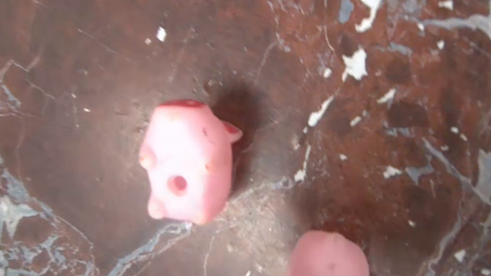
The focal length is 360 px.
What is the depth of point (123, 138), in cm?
15.9
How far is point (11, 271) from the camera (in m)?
0.174
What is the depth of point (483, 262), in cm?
13.1
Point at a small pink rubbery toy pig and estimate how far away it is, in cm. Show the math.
Position in the image: (185, 156)
Edges: (174, 219), (199, 102)
Size in pixels = sqrt((199 - 174)^2 + (219 - 102)^2) = 120 px
Physical size ≈ 4.1 cm
Distance = focal length * physical size / size in pixels = 360 * 4.1 / 120 = 12.3 cm
